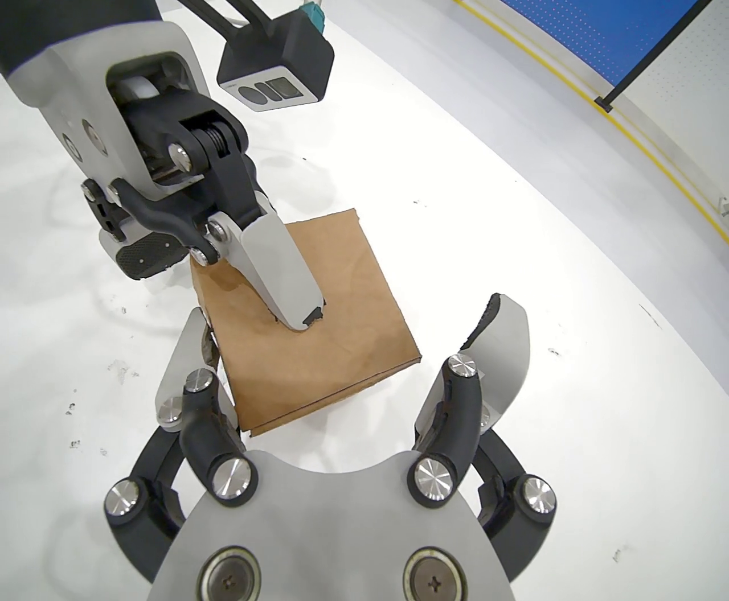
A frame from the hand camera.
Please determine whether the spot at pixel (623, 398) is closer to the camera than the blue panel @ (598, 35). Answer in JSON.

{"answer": true}

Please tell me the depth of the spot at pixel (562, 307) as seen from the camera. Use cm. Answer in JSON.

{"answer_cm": 24.3}

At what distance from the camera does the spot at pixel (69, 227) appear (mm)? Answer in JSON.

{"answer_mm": 198}

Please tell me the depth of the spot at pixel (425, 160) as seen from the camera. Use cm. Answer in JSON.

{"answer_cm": 27.5}

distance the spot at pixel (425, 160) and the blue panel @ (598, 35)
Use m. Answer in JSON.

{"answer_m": 2.497}

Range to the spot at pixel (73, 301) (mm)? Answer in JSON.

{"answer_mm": 182}

